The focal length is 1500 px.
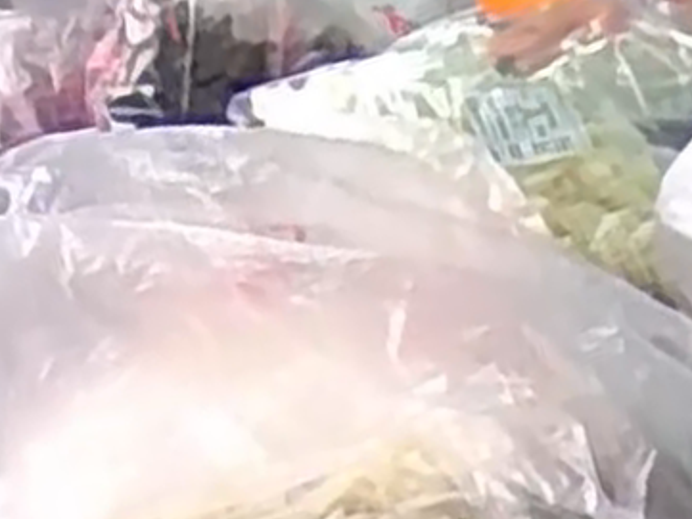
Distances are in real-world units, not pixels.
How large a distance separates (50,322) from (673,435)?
0.23m

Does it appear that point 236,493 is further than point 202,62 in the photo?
No

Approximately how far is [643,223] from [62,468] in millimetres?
403

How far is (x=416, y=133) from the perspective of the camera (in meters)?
0.77

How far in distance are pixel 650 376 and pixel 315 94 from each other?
0.41 metres

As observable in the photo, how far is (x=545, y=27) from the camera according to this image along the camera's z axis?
3.301ft

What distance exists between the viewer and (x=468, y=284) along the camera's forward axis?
55.4 cm

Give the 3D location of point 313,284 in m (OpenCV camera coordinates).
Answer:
(-0.012, 0.009, 0.535)

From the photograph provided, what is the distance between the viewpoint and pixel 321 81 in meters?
0.90

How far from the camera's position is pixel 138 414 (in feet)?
1.83

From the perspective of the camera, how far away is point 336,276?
0.54 metres

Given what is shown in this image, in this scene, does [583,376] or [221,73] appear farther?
[221,73]

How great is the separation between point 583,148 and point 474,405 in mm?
346

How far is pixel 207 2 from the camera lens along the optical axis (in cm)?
112.8

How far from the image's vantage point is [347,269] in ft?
1.76

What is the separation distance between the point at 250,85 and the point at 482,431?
44.3 centimetres

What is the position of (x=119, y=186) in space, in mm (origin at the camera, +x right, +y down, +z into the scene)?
(-89, -29, 591)

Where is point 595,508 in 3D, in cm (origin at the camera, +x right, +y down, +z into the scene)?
(9.0, 9.0, 54.0)

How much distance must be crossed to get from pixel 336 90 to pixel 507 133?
106mm

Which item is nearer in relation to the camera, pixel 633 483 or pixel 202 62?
pixel 633 483

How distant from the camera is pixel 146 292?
0.54 meters
